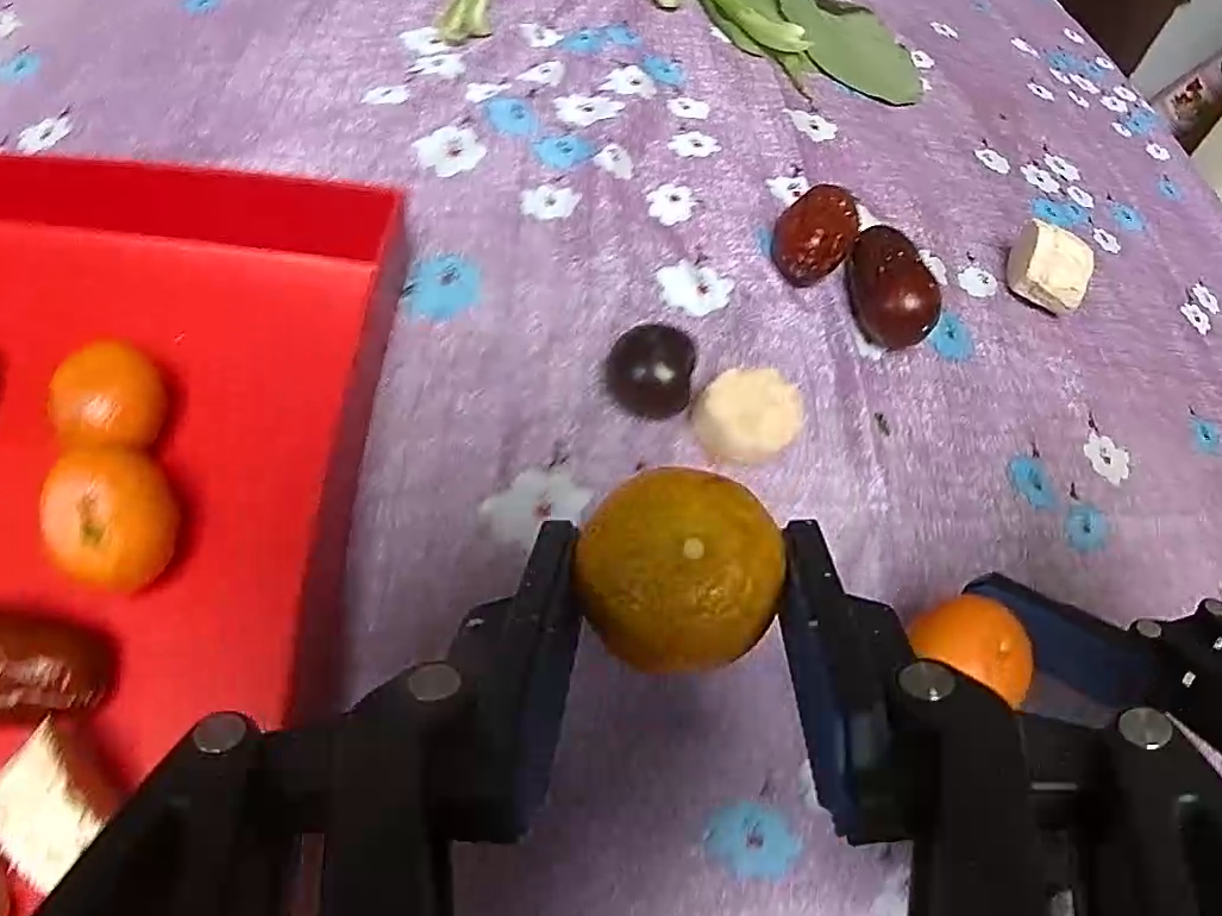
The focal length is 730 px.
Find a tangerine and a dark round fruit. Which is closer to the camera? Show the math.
Tangerine: pixel (112, 519), depth ~ 12.3 cm
Dark round fruit: pixel (655, 358), depth ~ 20.5 cm
Compare the depths: 12.3 < 20.5
Closer to the camera: tangerine
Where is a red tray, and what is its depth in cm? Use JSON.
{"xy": [257, 288], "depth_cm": 20.0}
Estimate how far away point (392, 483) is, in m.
0.18
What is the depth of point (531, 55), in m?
0.30
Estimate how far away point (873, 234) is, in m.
0.26
